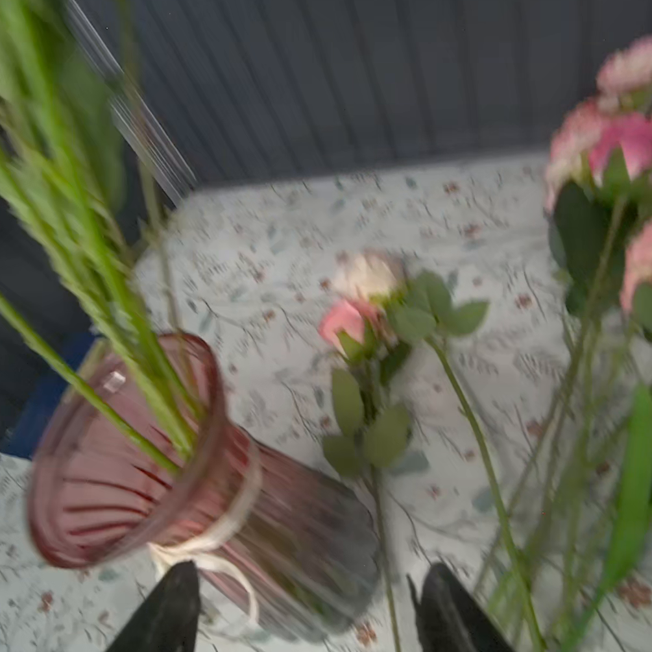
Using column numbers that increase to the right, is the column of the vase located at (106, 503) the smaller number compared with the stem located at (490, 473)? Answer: yes
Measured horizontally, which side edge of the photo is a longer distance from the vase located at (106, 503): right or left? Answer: right
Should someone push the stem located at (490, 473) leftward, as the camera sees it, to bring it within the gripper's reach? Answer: yes
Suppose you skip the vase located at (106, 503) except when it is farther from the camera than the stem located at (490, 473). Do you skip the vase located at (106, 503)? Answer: yes
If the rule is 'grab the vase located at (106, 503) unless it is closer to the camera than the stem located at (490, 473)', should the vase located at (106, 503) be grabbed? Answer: no
